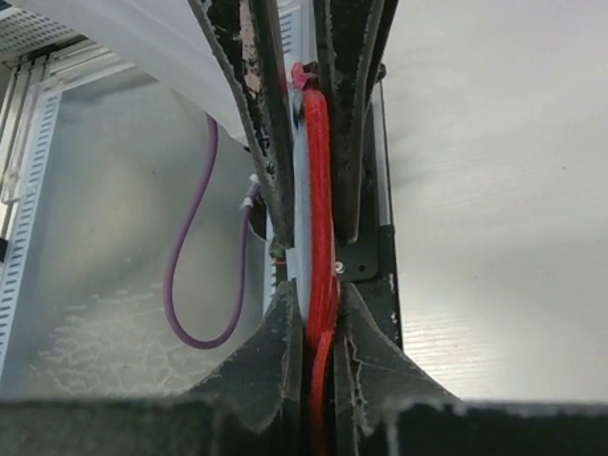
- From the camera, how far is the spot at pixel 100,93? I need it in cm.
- 78.5 cm or so.
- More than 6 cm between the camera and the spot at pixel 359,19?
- Yep
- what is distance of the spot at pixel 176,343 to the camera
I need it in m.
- 0.571 m or so.
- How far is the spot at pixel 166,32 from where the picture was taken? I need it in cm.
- About 37.2 cm.
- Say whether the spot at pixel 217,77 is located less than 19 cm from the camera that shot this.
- Nope
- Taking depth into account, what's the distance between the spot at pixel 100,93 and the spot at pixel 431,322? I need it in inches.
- About 22.0 in, straight-line.
